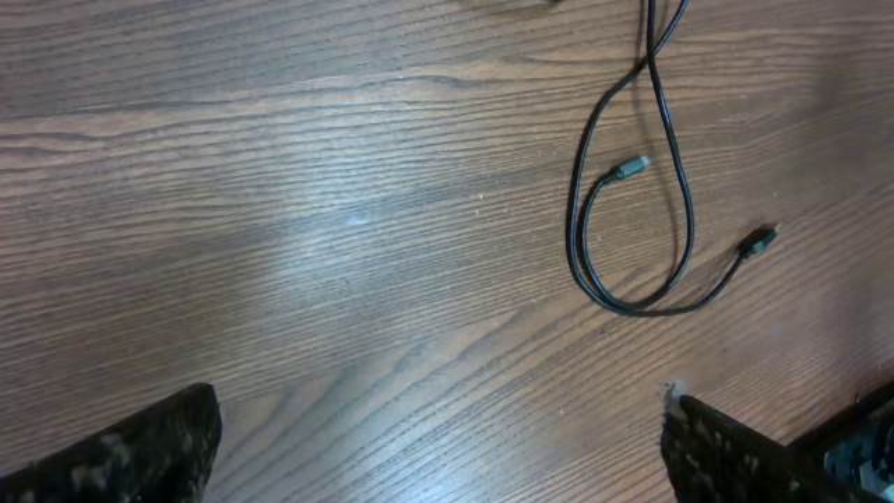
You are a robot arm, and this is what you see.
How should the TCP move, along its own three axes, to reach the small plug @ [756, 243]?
Right by 10.1 inches, down by 3.4 inches, forward by 10.7 inches.

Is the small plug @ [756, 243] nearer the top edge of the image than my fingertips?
Yes.

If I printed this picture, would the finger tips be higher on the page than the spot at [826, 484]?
Yes.

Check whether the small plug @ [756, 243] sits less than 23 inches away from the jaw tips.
Yes.

